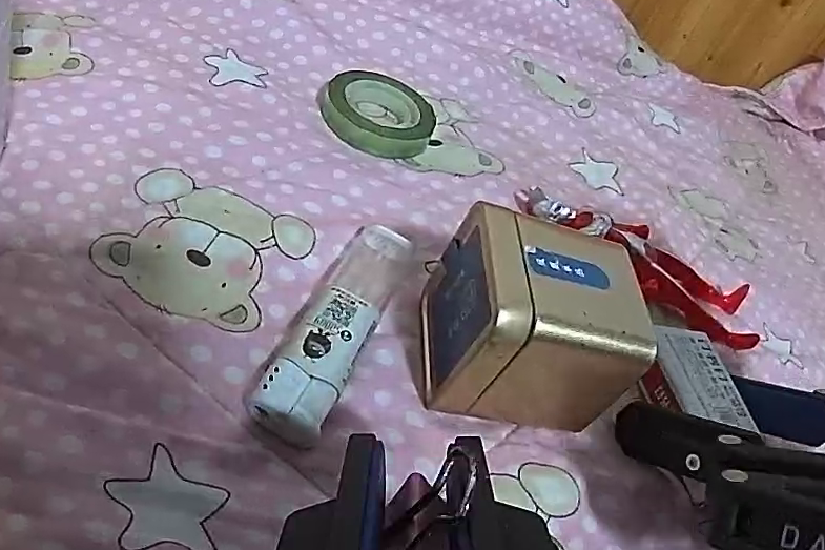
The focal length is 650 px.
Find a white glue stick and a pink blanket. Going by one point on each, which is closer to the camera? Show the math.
White glue stick: pixel (297, 388), depth ≈ 16.0 cm
Pink blanket: pixel (76, 454), depth ≈ 13.2 cm
Depths: 13.2 < 16.0
Answer: pink blanket
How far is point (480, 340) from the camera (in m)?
0.16
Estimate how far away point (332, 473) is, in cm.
15.7
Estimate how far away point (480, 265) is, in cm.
16.7
